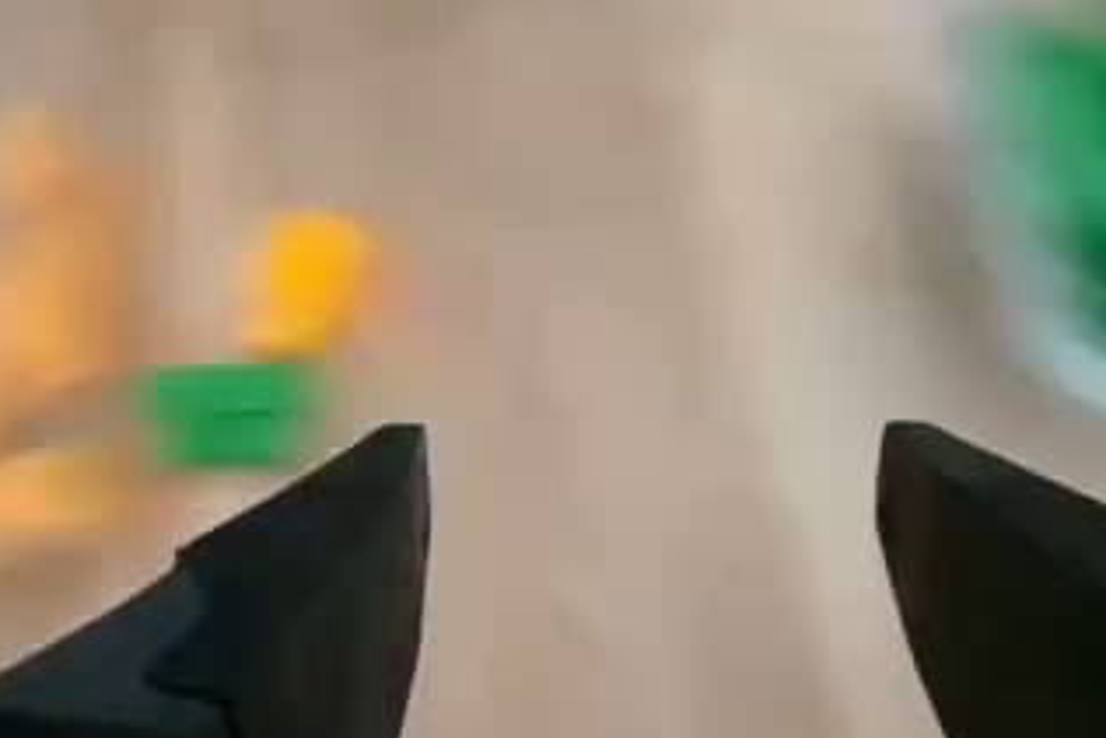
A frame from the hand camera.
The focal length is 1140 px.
Question: If the robot was trying to centre the small yellow block @ (313, 260), did its aim overshoot to the left?
Answer: no

Question: Suppose the lens faces north horizontally: is the green block @ (236, 407) more to the east or west of the image centre?
Answer: west

Question: Suppose the small yellow block @ (313, 260) gets bumped rightward in the photo. Does that move it toward the centre?
Answer: yes

Question: If a horizontal line sweeps up the photo from its bottom edge, which would it touch first, the small yellow block @ (313, 260) or the green block @ (236, 407)?
Answer: the green block

